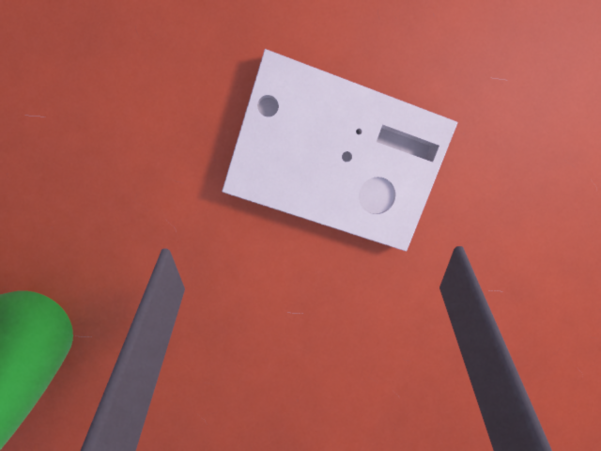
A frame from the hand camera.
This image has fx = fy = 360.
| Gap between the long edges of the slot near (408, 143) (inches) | 0.5 inches |
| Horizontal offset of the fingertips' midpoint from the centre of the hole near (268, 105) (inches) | 2.8 inches |
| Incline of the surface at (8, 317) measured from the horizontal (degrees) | 82° |
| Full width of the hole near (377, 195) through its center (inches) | 1.0 inches |
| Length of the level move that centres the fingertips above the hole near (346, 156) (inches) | 2.1 inches |
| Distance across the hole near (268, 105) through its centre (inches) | 0.5 inches |
